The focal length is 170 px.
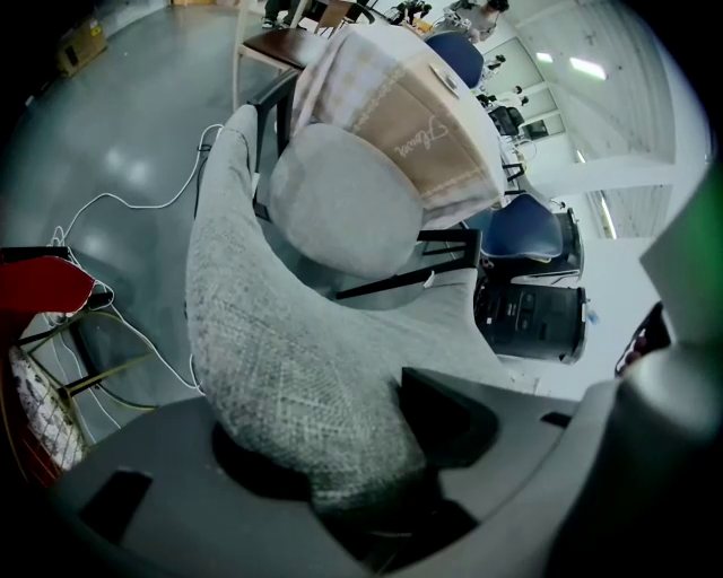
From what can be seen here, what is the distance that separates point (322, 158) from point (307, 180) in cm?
7.1

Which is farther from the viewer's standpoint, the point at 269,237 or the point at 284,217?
the point at 269,237

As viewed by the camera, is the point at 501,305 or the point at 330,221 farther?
the point at 501,305

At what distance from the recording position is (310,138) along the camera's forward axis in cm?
32.4

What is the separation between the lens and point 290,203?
1.095 feet

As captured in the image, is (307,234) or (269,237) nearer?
(307,234)

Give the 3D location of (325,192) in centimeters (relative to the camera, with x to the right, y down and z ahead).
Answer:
(-7.3, -22.3, 35.9)

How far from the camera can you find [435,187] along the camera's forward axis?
1.593ft

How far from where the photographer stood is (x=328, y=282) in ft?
2.706

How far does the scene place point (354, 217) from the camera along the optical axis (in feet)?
1.303

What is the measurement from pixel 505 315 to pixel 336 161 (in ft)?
5.178

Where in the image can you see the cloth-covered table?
[425,114]

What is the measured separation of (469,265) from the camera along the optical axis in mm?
345

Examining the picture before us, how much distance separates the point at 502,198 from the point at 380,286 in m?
0.506

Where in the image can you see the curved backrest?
(271, 338)

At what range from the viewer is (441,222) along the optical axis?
57.3 cm

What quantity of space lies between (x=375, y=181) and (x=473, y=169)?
0.284 m

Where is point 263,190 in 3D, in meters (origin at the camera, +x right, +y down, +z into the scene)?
(-0.428, -0.451, 0.656)

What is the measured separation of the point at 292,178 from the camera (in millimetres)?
323
